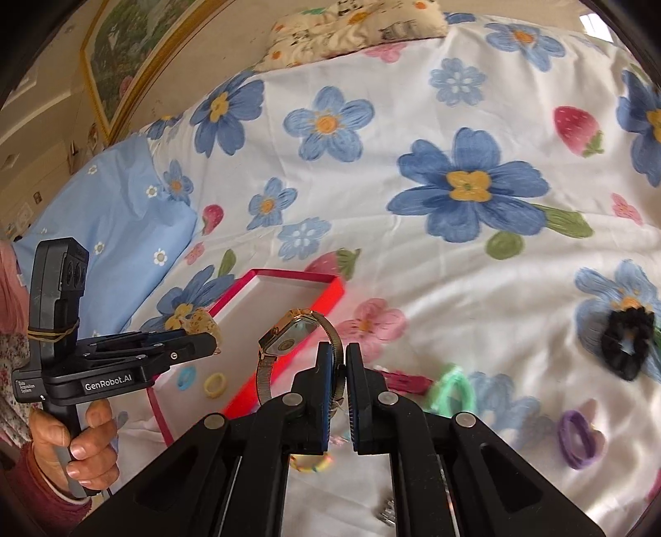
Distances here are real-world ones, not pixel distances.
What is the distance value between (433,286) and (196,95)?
1054mm

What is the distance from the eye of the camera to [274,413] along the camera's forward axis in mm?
67

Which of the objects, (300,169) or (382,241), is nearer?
(382,241)

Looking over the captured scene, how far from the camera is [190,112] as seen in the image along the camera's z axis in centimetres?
53.9

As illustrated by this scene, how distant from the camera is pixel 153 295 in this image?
57.1cm

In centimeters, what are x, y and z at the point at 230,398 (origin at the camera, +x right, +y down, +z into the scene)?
(-12.1, 13.5, 25.3)

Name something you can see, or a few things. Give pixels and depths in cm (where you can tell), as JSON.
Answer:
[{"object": "black scrunchie", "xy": [628, 343]}, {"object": "watch", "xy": [289, 335], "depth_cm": 13.6}]

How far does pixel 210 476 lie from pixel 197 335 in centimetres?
15.5

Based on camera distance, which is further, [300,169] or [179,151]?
[179,151]

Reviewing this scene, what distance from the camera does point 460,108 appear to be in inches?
13.60

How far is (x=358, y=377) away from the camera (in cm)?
8.9

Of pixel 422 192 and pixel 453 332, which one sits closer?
pixel 453 332

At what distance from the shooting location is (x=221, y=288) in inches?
18.40

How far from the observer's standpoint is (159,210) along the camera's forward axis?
685 mm

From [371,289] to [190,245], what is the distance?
63.5 cm

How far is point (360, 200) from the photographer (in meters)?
0.461

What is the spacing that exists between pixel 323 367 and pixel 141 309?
2.275 feet

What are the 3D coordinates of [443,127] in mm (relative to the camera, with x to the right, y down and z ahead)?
(198, -286, 375)
